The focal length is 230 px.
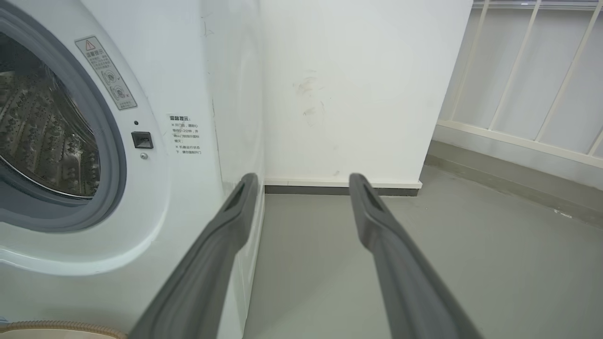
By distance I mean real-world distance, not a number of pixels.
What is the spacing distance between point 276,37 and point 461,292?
3.159 ft

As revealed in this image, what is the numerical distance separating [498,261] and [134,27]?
3.528 feet

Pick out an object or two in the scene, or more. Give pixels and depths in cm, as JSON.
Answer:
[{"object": "washing machine", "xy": [188, 212], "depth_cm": 32.9}]

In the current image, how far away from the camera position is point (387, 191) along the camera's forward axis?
40.83 inches

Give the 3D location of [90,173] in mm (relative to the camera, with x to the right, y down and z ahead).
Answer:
(-552, 15, 594)

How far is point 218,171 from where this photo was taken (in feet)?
0.994

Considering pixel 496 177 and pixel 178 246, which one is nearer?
pixel 178 246

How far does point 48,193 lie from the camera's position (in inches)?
16.86

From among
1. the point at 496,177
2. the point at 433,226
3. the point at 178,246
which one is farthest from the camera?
the point at 496,177

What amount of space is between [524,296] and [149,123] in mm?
1002

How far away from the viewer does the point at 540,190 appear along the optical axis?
105.0 centimetres

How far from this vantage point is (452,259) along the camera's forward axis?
29.54 inches

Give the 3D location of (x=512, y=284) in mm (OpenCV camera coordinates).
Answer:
(641, 353, 669)

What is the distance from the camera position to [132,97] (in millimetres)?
272

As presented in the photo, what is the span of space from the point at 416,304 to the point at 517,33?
1.631 meters

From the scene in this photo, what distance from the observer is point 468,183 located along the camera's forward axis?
117.8 centimetres

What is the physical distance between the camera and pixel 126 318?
1.492 ft

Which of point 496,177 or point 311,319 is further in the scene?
point 496,177
